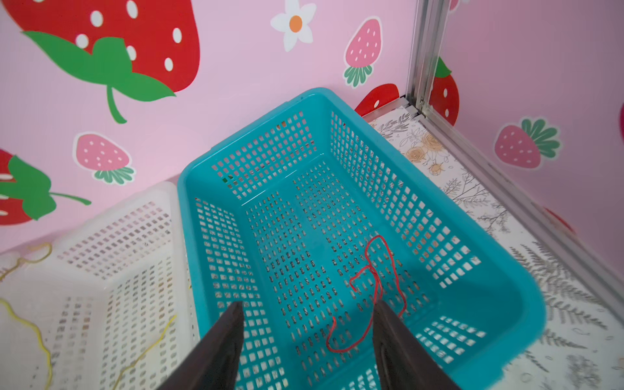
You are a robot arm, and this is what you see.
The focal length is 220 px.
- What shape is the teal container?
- It is rectangular with rounded corners.
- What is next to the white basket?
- A teal basket is next to the white basket.
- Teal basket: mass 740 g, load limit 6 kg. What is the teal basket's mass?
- 740 g
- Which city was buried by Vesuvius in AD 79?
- Pompeii was buried when Vesuvius erupted in AD 79.
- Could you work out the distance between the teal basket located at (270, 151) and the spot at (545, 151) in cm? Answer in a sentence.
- Going straight from the teal basket located at (270, 151) to the spot at (545, 151) covers 37.4cm.
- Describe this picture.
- Dark gripper fingers reach over a teal plastic basket holding a red cord, beside a white basket with yellowish cords, with pink strawberry-patterned walls behind.
